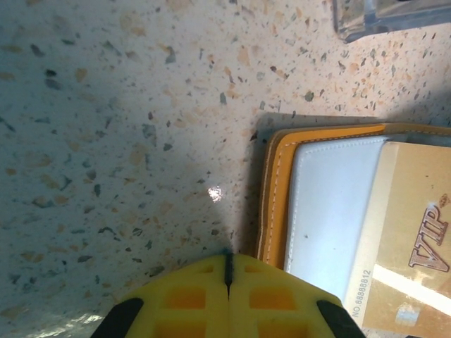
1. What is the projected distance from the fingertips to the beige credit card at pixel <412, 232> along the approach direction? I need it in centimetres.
1.9 cm
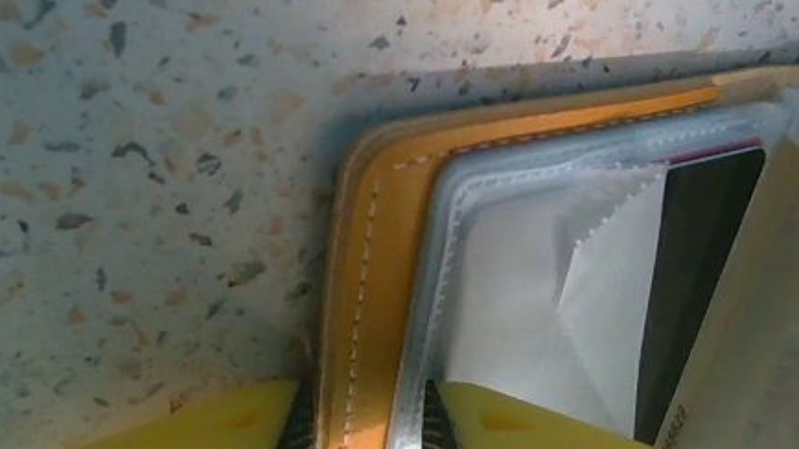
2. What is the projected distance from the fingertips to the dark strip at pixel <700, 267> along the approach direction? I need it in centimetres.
1.9 cm
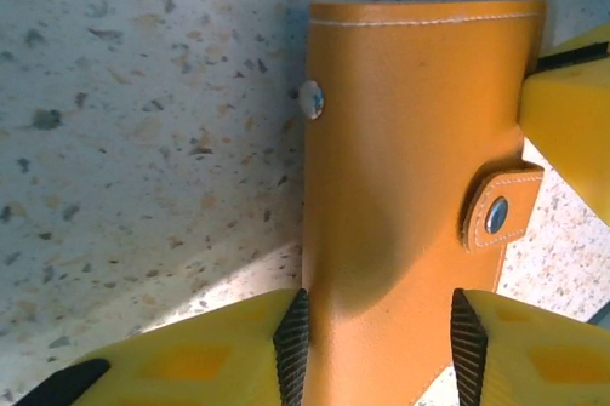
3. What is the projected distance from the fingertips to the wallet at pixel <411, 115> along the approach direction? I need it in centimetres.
1.3 cm
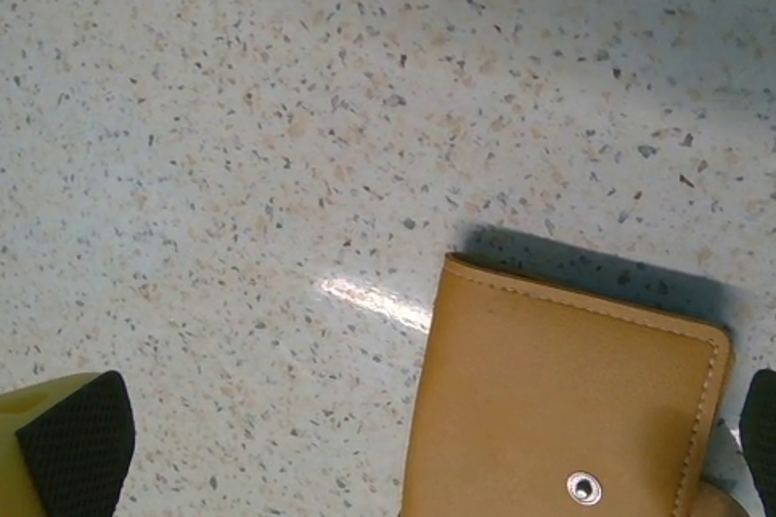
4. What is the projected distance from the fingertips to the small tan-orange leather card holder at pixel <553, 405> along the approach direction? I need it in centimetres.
5.3 cm
